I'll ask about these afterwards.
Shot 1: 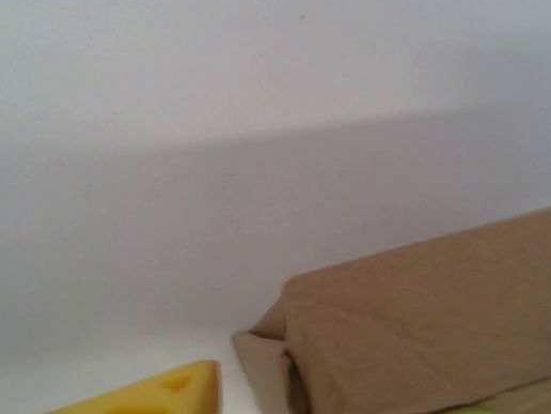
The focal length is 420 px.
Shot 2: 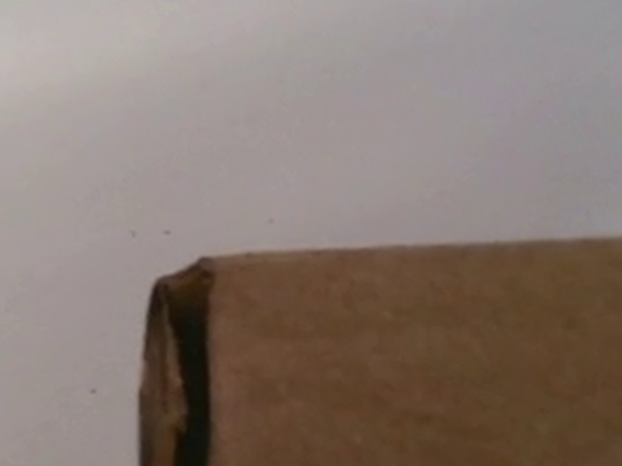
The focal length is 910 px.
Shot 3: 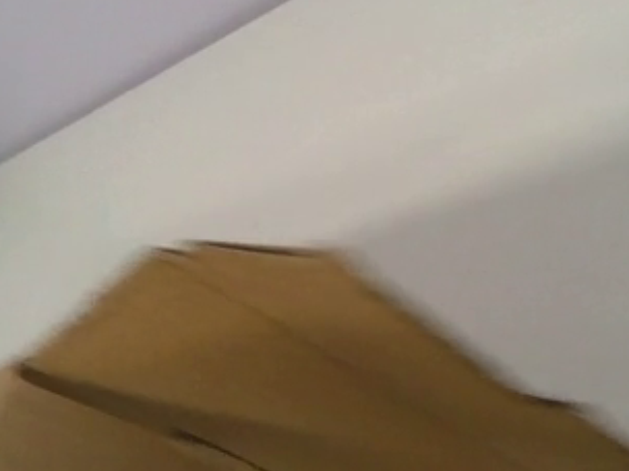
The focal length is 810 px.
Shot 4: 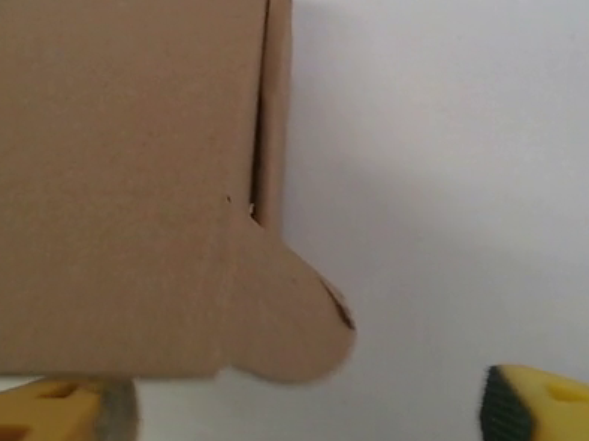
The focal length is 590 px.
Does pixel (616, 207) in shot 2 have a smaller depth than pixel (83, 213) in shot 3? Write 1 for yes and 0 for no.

1

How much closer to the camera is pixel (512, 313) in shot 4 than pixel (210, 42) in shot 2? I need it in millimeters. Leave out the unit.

35

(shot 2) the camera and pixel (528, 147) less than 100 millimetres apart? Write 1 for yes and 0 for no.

0

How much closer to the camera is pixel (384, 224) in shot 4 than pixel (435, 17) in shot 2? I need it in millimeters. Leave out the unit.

40

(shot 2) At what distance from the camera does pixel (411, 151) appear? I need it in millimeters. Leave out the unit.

203

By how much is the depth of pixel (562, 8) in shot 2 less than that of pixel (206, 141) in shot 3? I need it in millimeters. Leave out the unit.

294

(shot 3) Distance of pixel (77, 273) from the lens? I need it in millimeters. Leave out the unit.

569

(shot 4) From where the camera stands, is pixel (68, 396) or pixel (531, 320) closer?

pixel (68, 396)

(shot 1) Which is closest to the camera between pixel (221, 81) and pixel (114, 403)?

pixel (114, 403)

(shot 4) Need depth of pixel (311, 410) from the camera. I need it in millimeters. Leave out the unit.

173

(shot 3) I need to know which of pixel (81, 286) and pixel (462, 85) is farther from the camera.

pixel (81, 286)

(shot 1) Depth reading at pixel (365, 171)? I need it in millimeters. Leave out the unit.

210

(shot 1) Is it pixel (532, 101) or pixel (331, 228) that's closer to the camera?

pixel (331, 228)

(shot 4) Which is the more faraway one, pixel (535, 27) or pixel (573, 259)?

pixel (535, 27)

